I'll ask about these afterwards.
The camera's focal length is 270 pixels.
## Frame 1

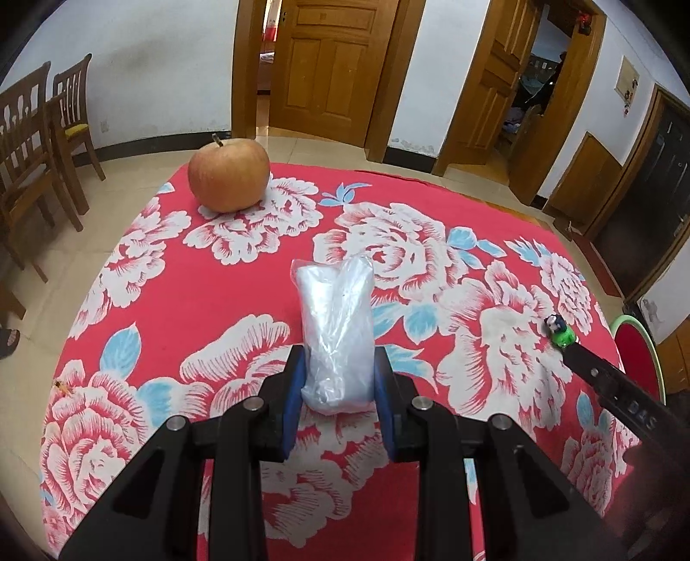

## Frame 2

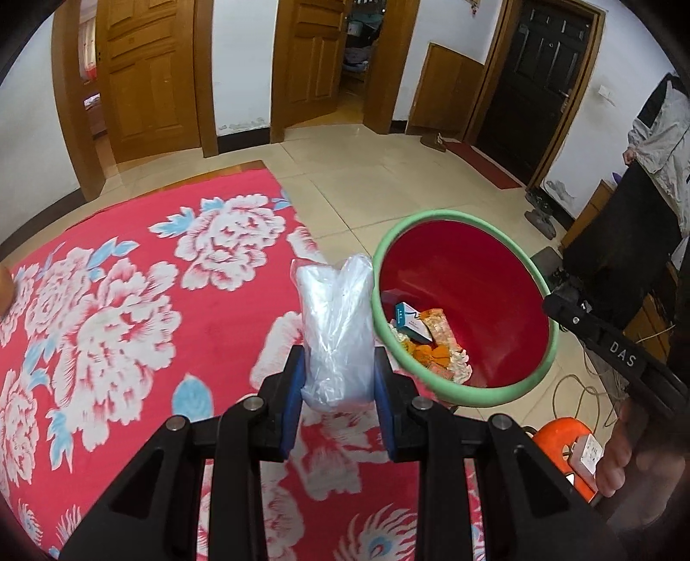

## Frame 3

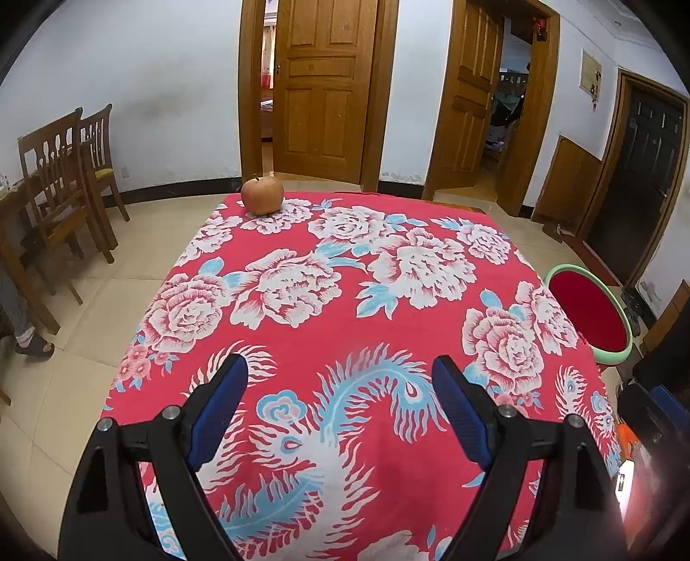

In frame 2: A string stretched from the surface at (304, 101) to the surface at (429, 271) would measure 2.004 meters.
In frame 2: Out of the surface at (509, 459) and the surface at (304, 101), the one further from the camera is the surface at (304, 101).
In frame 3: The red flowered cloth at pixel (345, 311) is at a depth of 0.270 meters.
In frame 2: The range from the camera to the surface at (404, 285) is 0.430 meters.
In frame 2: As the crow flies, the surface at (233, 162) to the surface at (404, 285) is 1.392 meters.
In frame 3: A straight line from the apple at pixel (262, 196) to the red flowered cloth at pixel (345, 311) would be 0.236 meters long.
